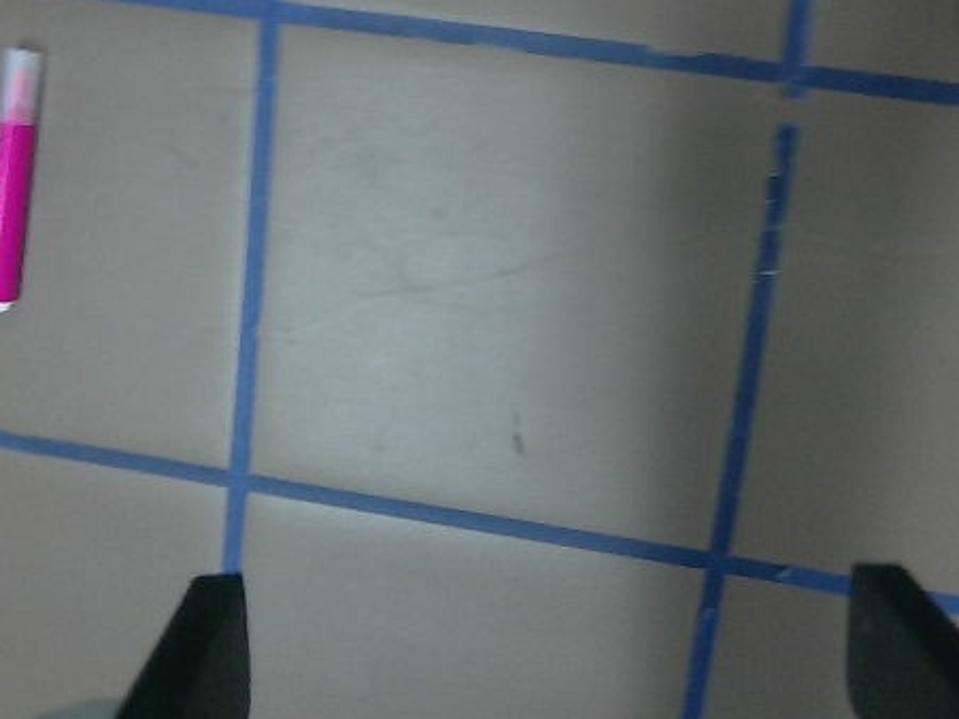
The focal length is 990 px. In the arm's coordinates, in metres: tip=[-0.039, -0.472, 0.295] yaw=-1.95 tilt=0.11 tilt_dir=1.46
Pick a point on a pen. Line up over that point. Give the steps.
Pen: pixel (22, 71)
Going straight down, the gripper lands at: (568, 262)
Gap right in the picture ≈ -0.262 m
Gap up in the picture ≈ 0.095 m
Picture right, in the arm's axes = (cos(yaw), sin(yaw)) = (cos(-1.95), sin(-1.95)) = (-0.370, -0.929)
Picture up, in the arm's axes = (-sin(yaw), cos(yaw)) = (0.929, -0.370)
Move = gap right × picture right + gap up × picture up = -0.262 × (-0.370, -0.929) + 0.095 × (0.929, -0.370) = (0.185, 0.208) m
New position = tip + move = (-0.039, -0.472) + (0.185, 0.208) = (0.146, -0.264) m
Distance to move = √(0.185² + 0.208²) = 0.278 m
Lined up already (within 0.02 m)? 0.278 ≥ 0.02, so no
